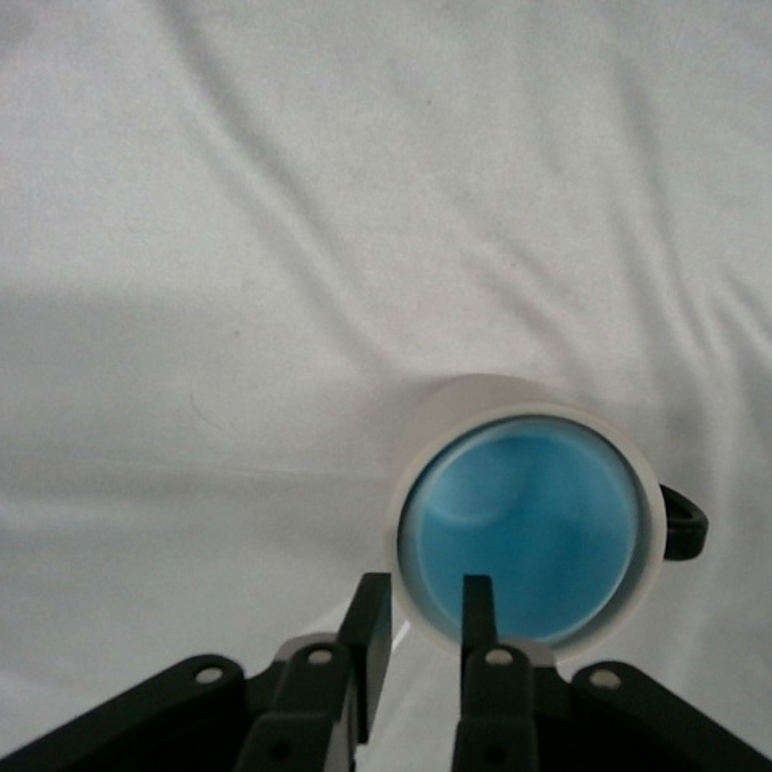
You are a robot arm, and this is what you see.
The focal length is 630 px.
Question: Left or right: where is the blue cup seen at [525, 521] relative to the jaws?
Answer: right

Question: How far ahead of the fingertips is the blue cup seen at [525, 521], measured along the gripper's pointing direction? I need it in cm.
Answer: 9.2

